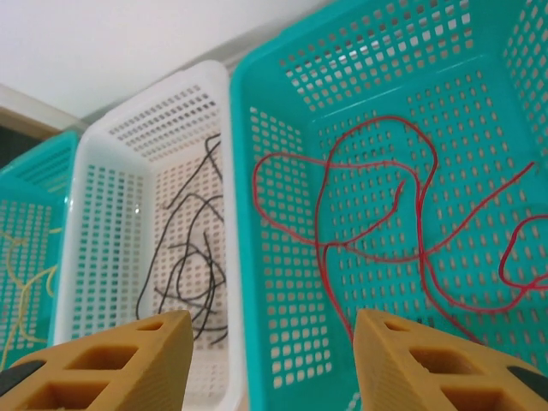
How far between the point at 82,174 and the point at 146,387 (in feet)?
1.51

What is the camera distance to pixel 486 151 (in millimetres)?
292

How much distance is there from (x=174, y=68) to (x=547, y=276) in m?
0.51

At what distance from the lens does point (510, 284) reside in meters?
0.26

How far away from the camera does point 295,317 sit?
29.4 cm

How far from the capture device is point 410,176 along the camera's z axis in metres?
0.32

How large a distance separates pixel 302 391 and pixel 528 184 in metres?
0.25

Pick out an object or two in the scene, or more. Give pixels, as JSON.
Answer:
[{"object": "red cables", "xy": [319, 223]}]

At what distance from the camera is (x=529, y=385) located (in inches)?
2.29

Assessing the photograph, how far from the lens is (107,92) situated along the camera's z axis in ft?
1.83

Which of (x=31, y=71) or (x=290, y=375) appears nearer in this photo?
(x=290, y=375)

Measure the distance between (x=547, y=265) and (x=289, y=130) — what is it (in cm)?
25.8

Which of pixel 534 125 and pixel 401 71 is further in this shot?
pixel 401 71

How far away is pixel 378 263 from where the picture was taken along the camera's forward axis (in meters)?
0.32

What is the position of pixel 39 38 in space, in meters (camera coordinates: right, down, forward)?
(-0.305, -0.216, 0.440)

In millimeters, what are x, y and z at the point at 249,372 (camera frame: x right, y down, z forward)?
(-17, 126, 251)

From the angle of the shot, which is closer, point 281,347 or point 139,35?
point 281,347

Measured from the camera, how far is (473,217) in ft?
0.94
